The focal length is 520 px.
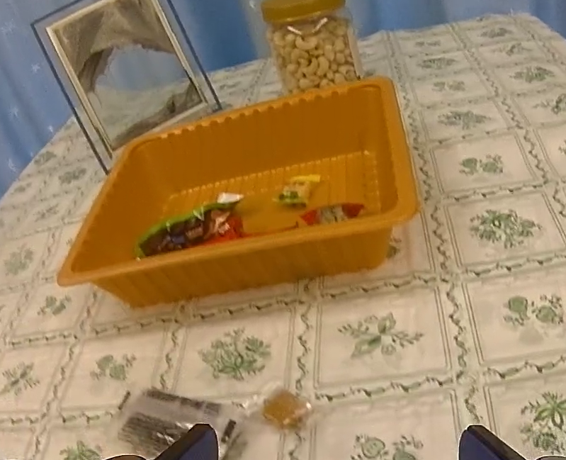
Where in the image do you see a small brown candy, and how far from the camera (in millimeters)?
[283, 406], 292 millimeters

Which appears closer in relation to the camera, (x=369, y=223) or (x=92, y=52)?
(x=369, y=223)

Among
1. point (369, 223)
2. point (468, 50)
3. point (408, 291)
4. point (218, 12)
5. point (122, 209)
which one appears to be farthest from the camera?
point (218, 12)

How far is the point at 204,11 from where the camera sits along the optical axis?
2.837ft

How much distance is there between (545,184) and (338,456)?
0.907 ft

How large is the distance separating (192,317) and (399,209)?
0.176 m

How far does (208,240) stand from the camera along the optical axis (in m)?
0.440

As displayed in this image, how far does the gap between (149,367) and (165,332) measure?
3.3cm

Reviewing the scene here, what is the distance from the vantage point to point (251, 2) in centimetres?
79.9

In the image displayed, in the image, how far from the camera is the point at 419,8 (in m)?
0.825

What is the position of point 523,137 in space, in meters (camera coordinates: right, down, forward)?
(0.216, -0.090, 0.445)

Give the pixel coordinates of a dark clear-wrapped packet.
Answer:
[160, 415]

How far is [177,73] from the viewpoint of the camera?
650 mm

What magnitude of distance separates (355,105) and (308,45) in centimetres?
12.0

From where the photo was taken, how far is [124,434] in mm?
302

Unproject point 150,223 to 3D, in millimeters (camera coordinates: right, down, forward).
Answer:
(-127, -8, 499)

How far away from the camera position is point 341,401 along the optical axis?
0.295 metres

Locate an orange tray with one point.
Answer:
(112, 271)

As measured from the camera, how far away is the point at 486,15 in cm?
75.8

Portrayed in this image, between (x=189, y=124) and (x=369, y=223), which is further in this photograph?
(x=189, y=124)
